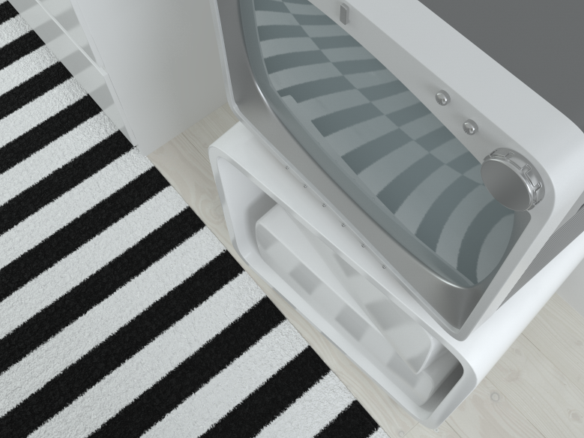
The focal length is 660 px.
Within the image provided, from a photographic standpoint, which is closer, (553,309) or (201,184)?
(553,309)

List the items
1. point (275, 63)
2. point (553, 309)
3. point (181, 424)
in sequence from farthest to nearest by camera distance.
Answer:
point (553, 309) → point (181, 424) → point (275, 63)

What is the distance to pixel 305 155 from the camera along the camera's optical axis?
81 centimetres

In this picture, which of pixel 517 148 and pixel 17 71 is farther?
pixel 17 71

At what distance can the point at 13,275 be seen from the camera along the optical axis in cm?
132

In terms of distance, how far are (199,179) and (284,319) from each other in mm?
360

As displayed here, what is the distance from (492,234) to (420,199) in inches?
3.1

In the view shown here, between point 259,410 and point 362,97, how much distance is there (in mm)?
756

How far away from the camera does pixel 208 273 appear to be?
131cm

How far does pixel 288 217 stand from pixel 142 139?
18.7 inches

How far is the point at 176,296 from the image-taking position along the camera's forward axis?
1.29 meters

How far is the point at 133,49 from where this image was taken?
118 cm

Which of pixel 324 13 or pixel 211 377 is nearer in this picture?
pixel 324 13

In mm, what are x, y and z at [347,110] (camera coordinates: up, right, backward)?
(101, 52, -618)

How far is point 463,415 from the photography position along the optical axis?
46.2 inches

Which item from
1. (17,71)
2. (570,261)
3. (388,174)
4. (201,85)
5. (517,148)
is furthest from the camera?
(17,71)

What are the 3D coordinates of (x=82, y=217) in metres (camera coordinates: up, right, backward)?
(0.00, -0.43, -1.37)

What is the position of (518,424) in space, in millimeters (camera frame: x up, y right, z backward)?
(-358, 394, -1163)

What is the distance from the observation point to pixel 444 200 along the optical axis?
1.91 ft

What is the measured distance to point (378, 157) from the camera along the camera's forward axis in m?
0.63

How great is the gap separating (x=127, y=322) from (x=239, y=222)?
328mm

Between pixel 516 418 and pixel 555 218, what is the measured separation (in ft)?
2.66

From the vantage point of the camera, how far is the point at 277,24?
64 cm
